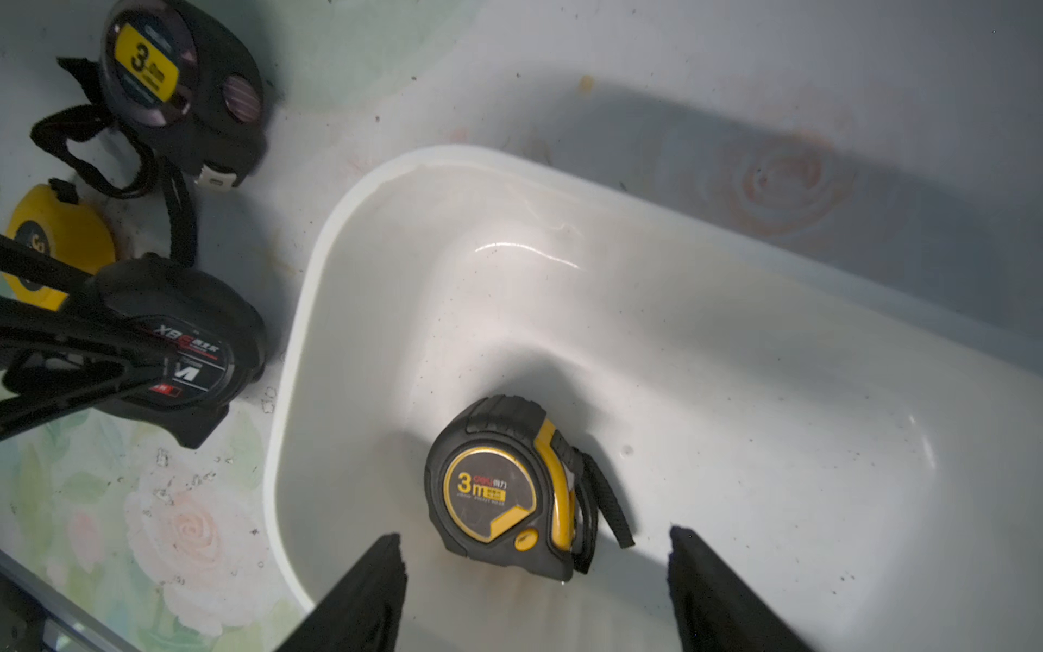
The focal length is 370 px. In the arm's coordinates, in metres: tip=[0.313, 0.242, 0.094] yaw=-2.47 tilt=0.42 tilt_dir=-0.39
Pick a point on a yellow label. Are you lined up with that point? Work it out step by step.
Yellow label: pixel (157, 73)
Going straight down, the gripper lands at: (550, 465)
Error right in the picture ≈ -0.164 m
Error up in the picture ≈ 0.143 m
Picture right, in the arm's axes = (cos(yaw), sin(yaw)) = (cos(-2.47), sin(-2.47)) = (-0.783, -0.622)
Picture up, in the arm's axes = (-sin(yaw), cos(yaw)) = (0.622, -0.783)
Move = error right × picture right + error up × picture up = -0.164 × (-0.783, -0.622) + 0.143 × (0.622, -0.783) = (0.217, -0.010) m
Goal = tip + move = (0.313, 0.242) + (0.217, -0.010) = (0.530, 0.232) m
Length of the move = √(0.217² + (-0.010)²) = 0.217 m
Lined up (within 0.02 m)? 0.217 ≥ 0.02, so no
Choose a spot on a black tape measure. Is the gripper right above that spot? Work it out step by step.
Black tape measure: pixel (237, 331)
Going straight down, the gripper lands at: (550, 465)
Error right in the picture ≈ -0.149 m
Error up in the picture ≈ 0.043 m
Picture right, in the arm's axes = (cos(yaw), sin(yaw)) = (cos(-2.47), sin(-2.47)) = (-0.783, -0.622)
Picture up, in the arm's axes = (-sin(yaw), cos(yaw)) = (0.622, -0.783)
Move = error right × picture right + error up × picture up = -0.149 × (-0.783, -0.622) + 0.043 × (0.622, -0.783) = (0.143, 0.059) m
Goal = tip + move = (0.313, 0.242) + (0.143, 0.059) = (0.456, 0.301) m
Length of the move = √(0.143² + 0.059²) = 0.155 m
Lined up (within 0.02 m)? 0.155 ≥ 0.02, so no
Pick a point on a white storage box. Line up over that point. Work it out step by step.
White storage box: pixel (507, 254)
Going straight down, the gripper lands at: (550, 465)
Error right in the picture ≈ -0.025 m
Error up in the picture ≈ 0.078 m
Picture right, in the arm's axes = (cos(yaw), sin(yaw)) = (cos(-2.47), sin(-2.47)) = (-0.783, -0.622)
Picture up, in the arm's axes = (-sin(yaw), cos(yaw)) = (0.622, -0.783)
Move = error right × picture right + error up × picture up = -0.025 × (-0.783, -0.622) + 0.078 × (0.622, -0.783) = (0.068, -0.046) m
Goal = tip + move = (0.313, 0.242) + (0.068, -0.046) = (0.381, 0.196) m
Length of the move = √(0.068² + (-0.046)²) = 0.082 m
Lined up before the move (within 0.02 m)? 0.082 ≥ 0.02, so no
